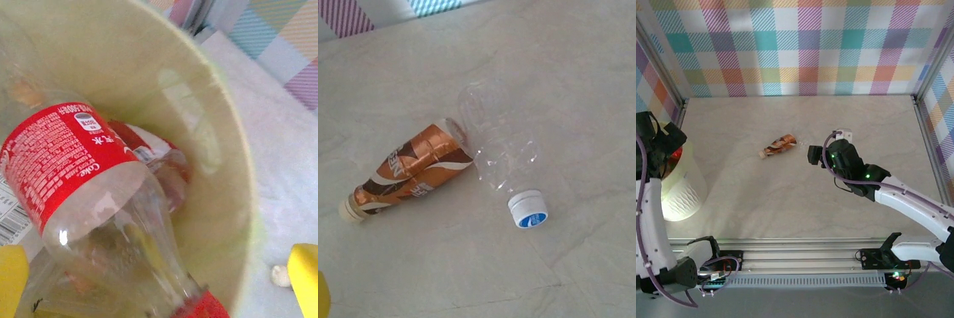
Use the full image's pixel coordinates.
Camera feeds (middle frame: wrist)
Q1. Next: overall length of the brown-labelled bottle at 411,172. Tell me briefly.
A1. Estimated 6.4 in.

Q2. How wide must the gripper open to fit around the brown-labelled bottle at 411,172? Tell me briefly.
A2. Best guess: 2.1 in.

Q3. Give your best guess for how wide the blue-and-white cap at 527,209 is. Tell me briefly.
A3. Roughly 1.2 in.

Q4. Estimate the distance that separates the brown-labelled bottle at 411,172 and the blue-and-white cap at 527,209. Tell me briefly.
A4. Roughly 5.0 in.

